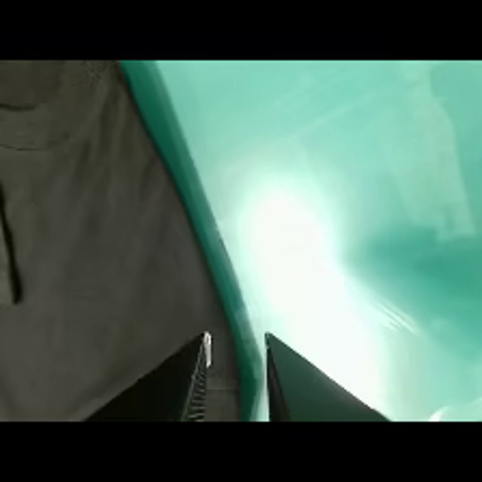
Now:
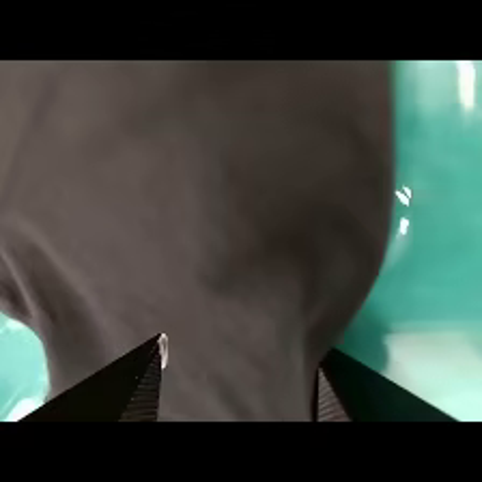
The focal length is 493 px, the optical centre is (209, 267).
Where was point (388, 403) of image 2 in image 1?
on the gripper
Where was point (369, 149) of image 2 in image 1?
out of view
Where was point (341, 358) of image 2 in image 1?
on the gripper
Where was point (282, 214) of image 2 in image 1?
out of view
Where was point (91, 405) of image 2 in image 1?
on the gripper
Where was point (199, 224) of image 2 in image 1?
out of view
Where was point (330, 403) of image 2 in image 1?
on the gripper
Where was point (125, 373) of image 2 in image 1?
on the gripper
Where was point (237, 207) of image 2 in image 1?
out of view
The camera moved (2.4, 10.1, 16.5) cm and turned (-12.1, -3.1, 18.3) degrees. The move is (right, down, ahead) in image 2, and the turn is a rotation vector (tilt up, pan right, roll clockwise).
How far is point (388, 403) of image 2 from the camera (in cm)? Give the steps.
In image 1: it moves with the camera, so can't triangulate
Depth ≈ 11.1 cm
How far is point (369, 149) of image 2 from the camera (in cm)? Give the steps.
In image 1: out of view, so can't triangulate
Depth ≈ 13.2 cm
